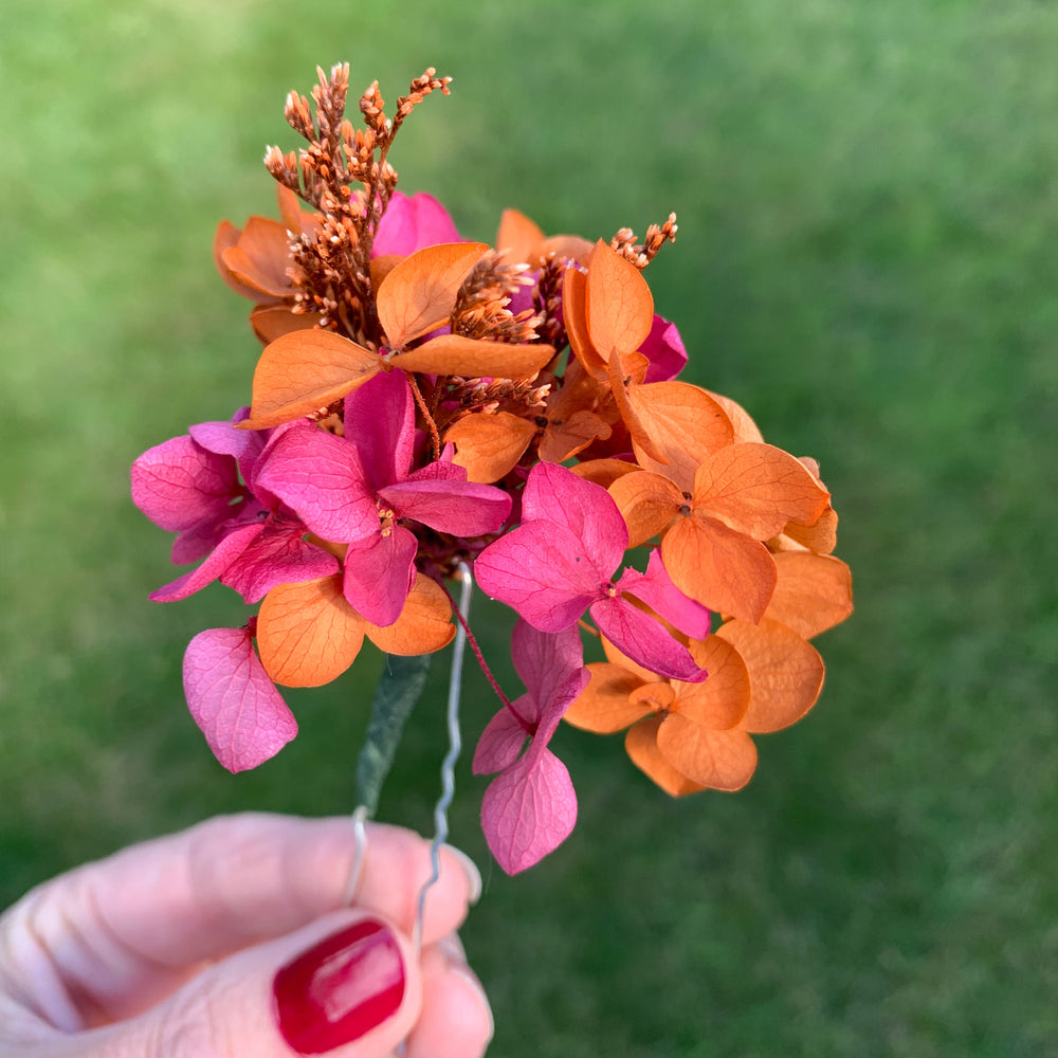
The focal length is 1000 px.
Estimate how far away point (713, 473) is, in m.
0.117
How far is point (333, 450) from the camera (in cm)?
11.5
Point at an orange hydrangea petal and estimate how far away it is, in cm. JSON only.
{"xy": [475, 358], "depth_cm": 10.6}
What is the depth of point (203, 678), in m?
0.120
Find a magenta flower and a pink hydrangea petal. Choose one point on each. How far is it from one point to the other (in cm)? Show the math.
Magenta flower: at (537, 771), depth ~ 11.9 cm
Pink hydrangea petal: at (235, 699), depth ~ 12.0 cm
Gap in the image plane ~ 3.7 cm
Depth gap = 12.0 - 11.9 = 0.1 cm
Total distance = sqrt(gap in the image plane**2 + depth gap**2) = sqrt(3.7**2 + 0.1**2) = 3.7 cm
